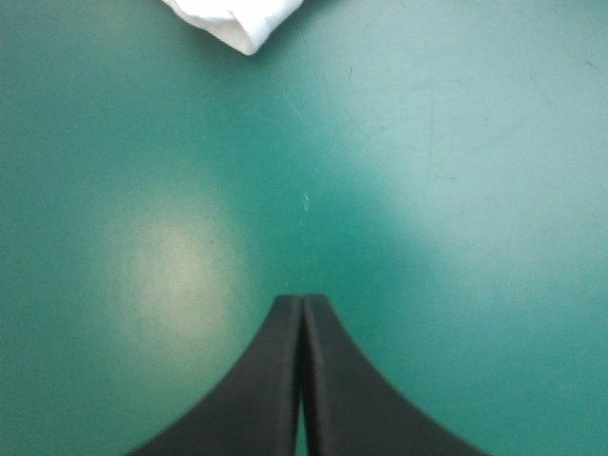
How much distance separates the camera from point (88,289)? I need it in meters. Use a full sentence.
From the viewpoint of this photo, point (88,289) is 0.261 meters away.

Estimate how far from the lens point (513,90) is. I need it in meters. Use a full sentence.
The range from the camera to point (513,90) is 0.230 meters.

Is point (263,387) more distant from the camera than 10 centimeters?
no

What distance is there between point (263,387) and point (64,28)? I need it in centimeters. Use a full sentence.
The real-world distance between point (263,387) and point (64,28) is approximately 25.4 centimeters.

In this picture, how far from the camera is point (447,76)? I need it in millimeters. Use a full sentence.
Seen from the camera, point (447,76) lies at a depth of 233 millimeters.

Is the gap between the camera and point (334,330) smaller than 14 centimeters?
yes

